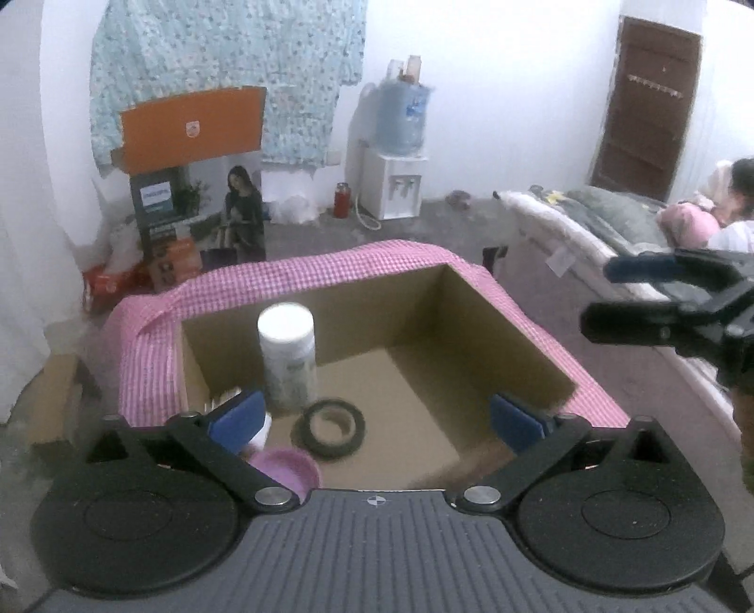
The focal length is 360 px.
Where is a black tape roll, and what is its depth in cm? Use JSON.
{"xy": [330, 427], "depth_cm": 32.6}
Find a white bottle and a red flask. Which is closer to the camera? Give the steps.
White bottle: pixel (288, 354), depth ~ 28.5 cm
Red flask: pixel (343, 201), depth ~ 165.6 cm
Comparison: 28.5 < 165.6
Answer: white bottle
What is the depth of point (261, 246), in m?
1.15
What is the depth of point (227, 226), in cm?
102.9
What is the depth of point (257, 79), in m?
1.24
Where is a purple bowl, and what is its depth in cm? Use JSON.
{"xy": [288, 469], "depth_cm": 27.9}
